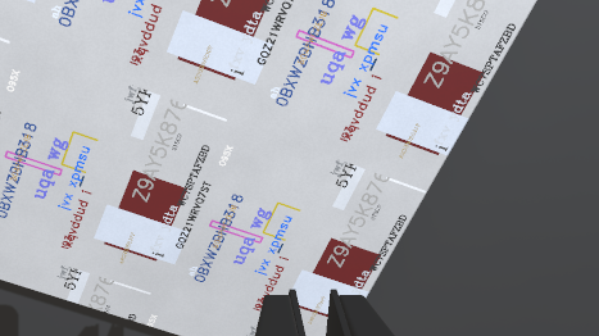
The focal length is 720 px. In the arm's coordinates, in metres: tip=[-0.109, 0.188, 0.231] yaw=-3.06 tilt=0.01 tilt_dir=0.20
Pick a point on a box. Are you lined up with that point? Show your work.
Box: pixel (228, 36)
Spot straight below the gripper: (251, 49)
Gap right in the picture ≈ -0.008 m
Gap up in the picture ≈ 0.005 m
Picture right, in the arm's axes = (cos(yaw), sin(yaw)) = (cos(-3.06), sin(-3.06)) = (-0.997, -0.082)
Picture up, in the arm's axes = (-sin(yaw), cos(yaw)) = (0.082, -0.997)
Move = gap right · picture right + gap up · picture up = -0.008 · (-0.997, -0.082) + 0.005 · (0.082, -0.997) = (0.008, -0.004) m
Goal = tip + move = (-0.109, 0.188) + (0.008, -0.004) = (-0.101, 0.184) m
Distance to move = √(0.008² + (-0.004)²) = 0.009 m
Lined up (within 0.02 m)? 0.009 < 0.02, so yes
